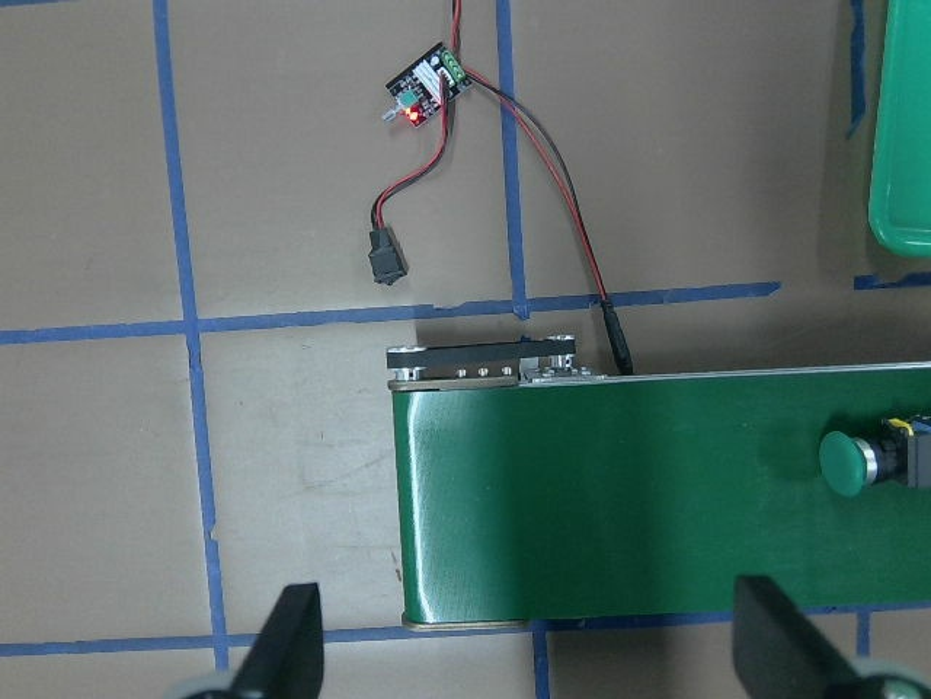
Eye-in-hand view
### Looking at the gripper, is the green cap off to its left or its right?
right

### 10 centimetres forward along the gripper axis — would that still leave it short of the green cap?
yes

